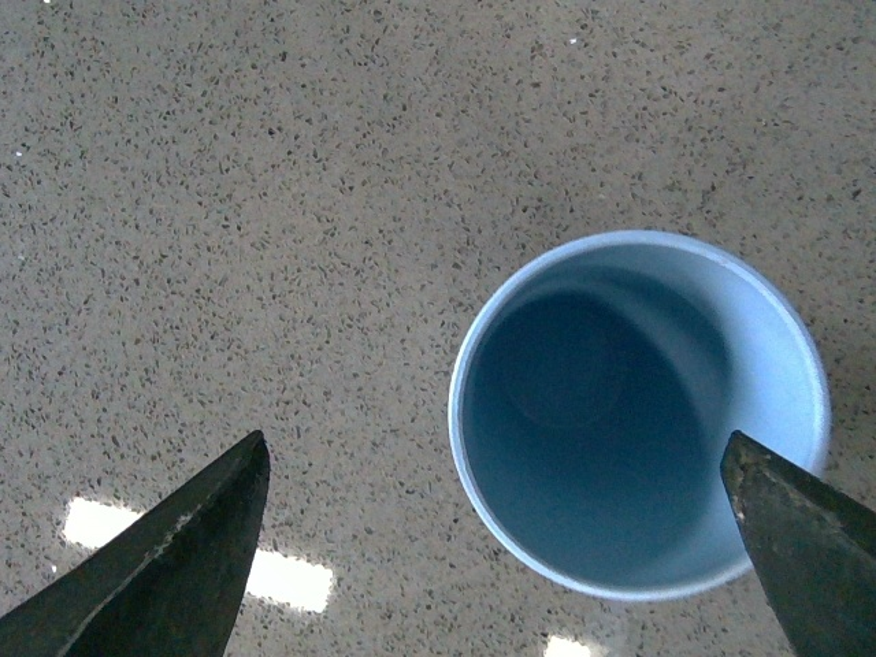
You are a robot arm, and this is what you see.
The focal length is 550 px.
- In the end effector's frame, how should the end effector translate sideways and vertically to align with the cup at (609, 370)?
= right 5.9 cm and down 4.9 cm
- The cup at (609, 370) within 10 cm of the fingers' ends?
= no
